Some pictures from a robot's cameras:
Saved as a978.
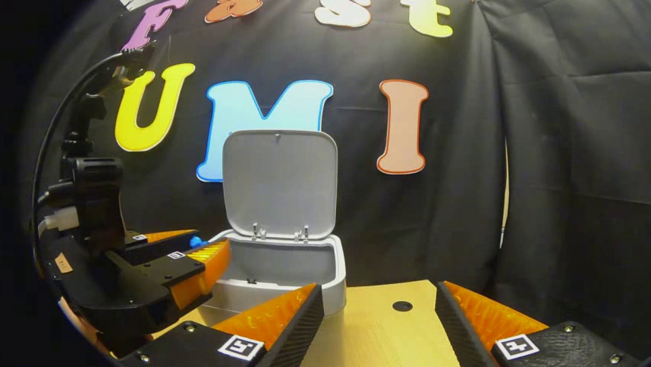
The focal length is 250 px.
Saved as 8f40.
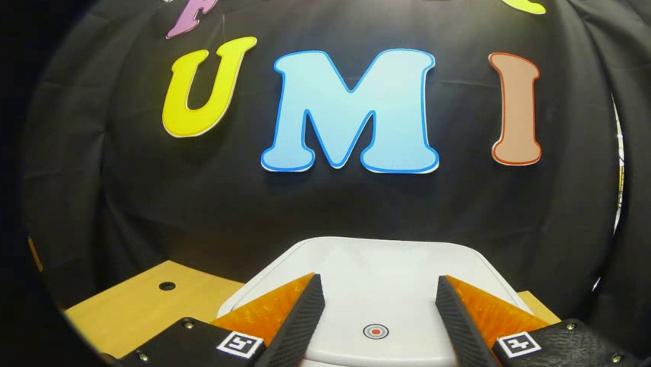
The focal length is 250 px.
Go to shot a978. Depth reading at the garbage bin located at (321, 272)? about 395 millimetres
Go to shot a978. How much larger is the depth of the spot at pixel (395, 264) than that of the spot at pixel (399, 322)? about 227 millimetres
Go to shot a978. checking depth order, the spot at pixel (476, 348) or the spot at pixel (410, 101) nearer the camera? the spot at pixel (476, 348)
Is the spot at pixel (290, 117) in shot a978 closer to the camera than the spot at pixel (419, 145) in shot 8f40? no
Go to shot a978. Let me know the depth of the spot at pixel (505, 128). about 570 millimetres
